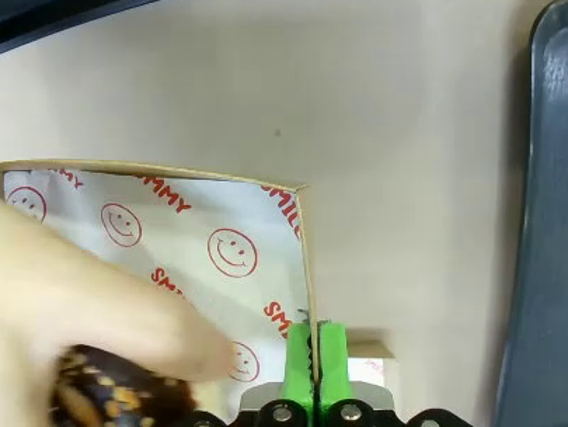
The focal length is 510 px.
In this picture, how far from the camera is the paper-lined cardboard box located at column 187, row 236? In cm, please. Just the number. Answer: 15.4
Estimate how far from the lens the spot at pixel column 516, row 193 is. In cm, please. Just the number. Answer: 30.7
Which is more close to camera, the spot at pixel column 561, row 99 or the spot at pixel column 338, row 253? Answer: spot at pixel column 561, row 99
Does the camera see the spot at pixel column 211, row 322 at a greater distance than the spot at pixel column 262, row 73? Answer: nope
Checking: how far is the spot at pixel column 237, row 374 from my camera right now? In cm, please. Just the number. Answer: 16.7
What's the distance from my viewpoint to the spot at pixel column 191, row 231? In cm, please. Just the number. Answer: 15.3
